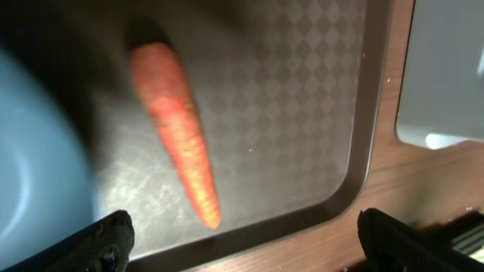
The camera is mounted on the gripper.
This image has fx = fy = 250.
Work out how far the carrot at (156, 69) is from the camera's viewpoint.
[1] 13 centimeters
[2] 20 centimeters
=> [1]
